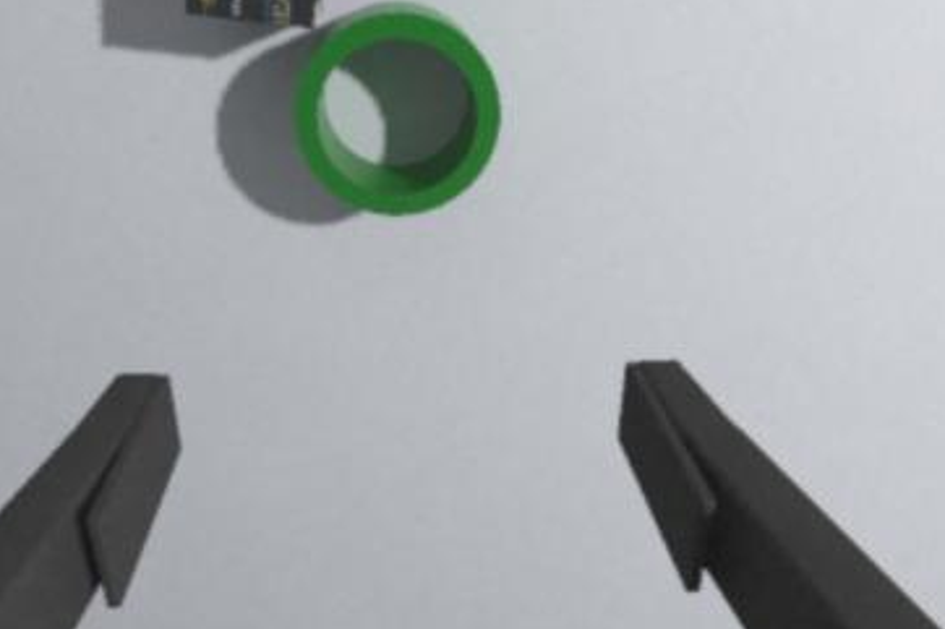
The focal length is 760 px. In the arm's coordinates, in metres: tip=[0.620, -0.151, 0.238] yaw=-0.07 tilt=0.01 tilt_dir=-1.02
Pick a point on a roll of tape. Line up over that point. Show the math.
Roll of tape: pixel (398, 181)
Where the gripper would land: (387, 97)
Offset right in the image ≈ 0.005 m
Offset up in the image ≈ -0.038 m
Image right, in the arm's axes = (cos(yaw), sin(yaw)) = (cos(-0.07), sin(-0.07)) = (0.998, -0.070)
Image up, in the arm's axes = (-sin(yaw), cos(yaw)) = (0.070, 0.998)
Move = offset right × image right + offset up × image up = 0.005 × (0.998, -0.070) + (-0.038) × (0.070, 0.998) = (0.002, -0.038) m
New position = tip + move = (0.620, -0.151) + (0.002, -0.038) = (0.622, -0.189) m
Length of the move = √(0.002² + (-0.038)²) = 0.038 m
Lined up before moving (within 0.02 m)? 0.038 ≥ 0.02, so no
